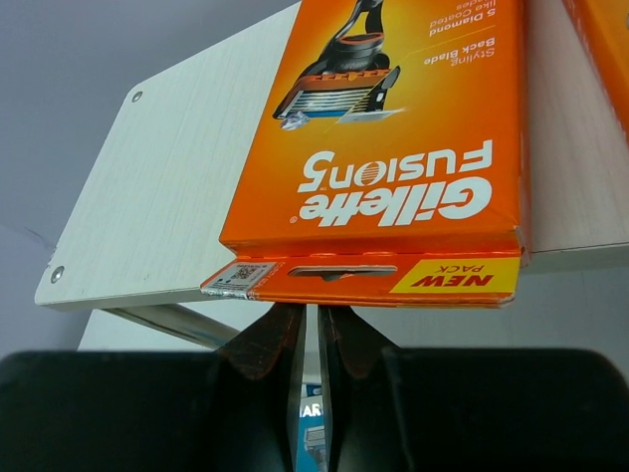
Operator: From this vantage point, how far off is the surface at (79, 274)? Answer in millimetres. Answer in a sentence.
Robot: In this image, the depth of the surface at (79, 274) is roughly 237 millimetres.
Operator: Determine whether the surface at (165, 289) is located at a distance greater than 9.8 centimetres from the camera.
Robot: Yep
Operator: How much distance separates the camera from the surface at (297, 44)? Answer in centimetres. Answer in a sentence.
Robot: The estimated depth of the surface at (297, 44) from the camera is 18.0 centimetres.
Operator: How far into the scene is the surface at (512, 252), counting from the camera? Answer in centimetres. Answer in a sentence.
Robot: Along the camera's viewing axis, the surface at (512, 252) is 9.8 centimetres out.
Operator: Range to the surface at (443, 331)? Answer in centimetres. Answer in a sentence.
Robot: The distance from the camera to the surface at (443, 331) is 39.4 centimetres.
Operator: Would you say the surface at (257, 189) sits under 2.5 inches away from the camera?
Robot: Nope
